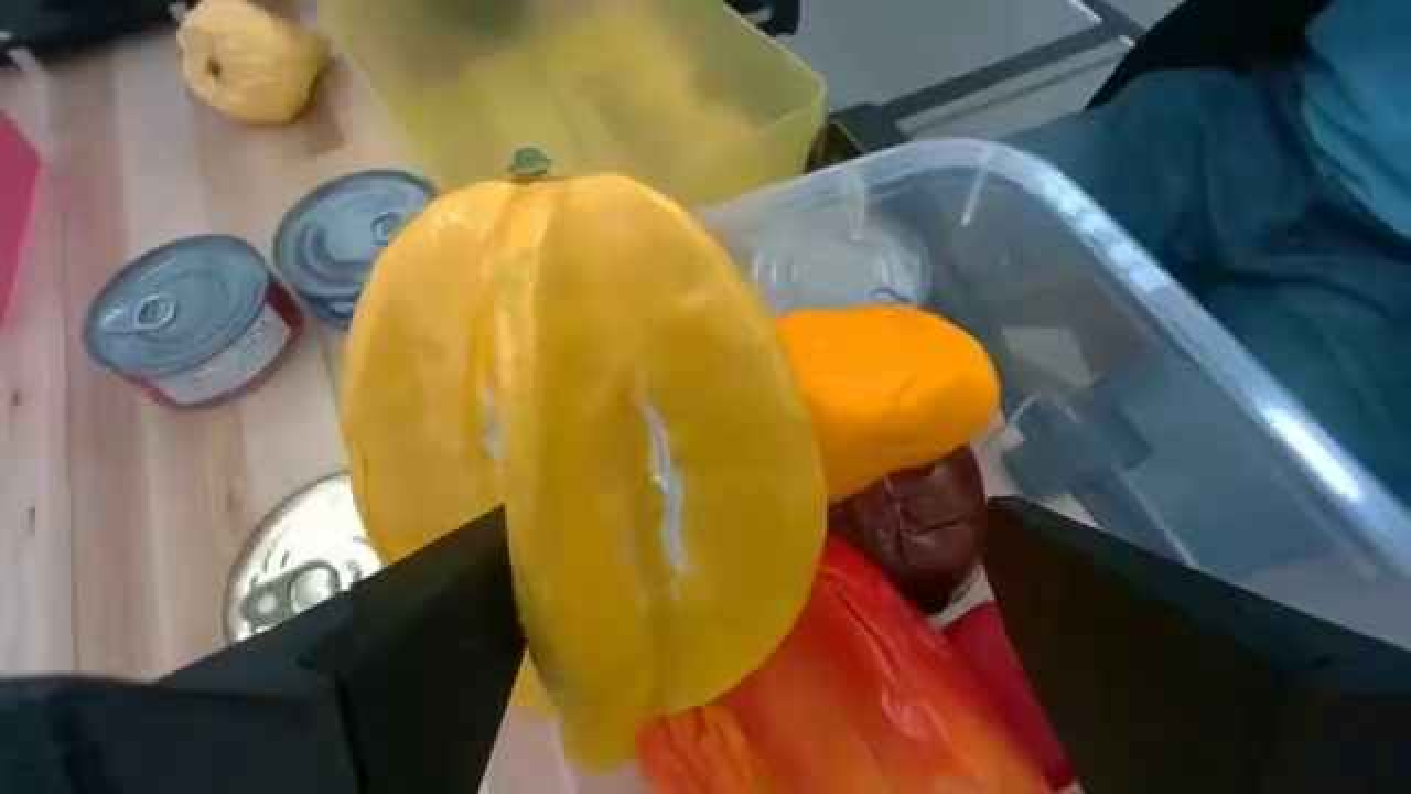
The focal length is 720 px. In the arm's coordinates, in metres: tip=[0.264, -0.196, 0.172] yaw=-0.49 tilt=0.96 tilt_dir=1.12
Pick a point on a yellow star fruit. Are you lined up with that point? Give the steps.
Yellow star fruit: pixel (598, 451)
Spot straight below the gripper: (776, 528)
Gap right in the image ≈ -0.023 m
Gap up in the image ≈ 0.001 m
Image right, in the arm's axes = (cos(yaw), sin(yaw)) = (cos(-0.49), sin(-0.49)) = (0.882, -0.471)
Image up, in the arm's axes = (-sin(yaw), cos(yaw)) = (0.471, 0.882)
Move = gap right × image right + gap up × image up = -0.023 × (0.882, -0.471) + 0.001 × (0.471, 0.882) = (-0.020, 0.012) m
New position = tip + move = (0.264, -0.196) + (-0.020, 0.012) = (0.244, -0.184) m
Distance to move = √((-0.020)² + 0.012²) = 0.023 m
Lined up (within 0.02 m)? 0.023 ≥ 0.02, so no
